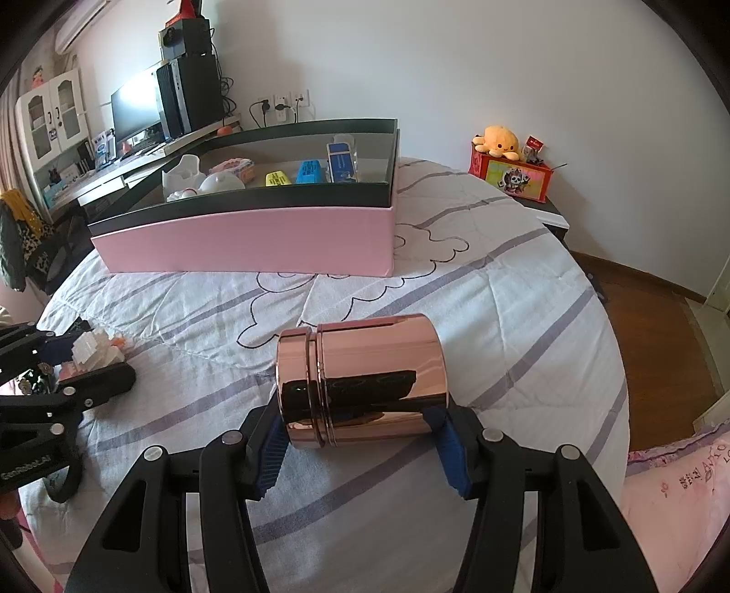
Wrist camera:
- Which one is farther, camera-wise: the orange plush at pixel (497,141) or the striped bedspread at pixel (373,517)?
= orange plush
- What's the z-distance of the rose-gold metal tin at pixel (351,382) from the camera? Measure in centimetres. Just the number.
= 8.4
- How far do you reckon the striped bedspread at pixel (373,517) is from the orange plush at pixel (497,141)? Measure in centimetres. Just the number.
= 113.7
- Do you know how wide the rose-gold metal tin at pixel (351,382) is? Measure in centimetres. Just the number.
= 5.3
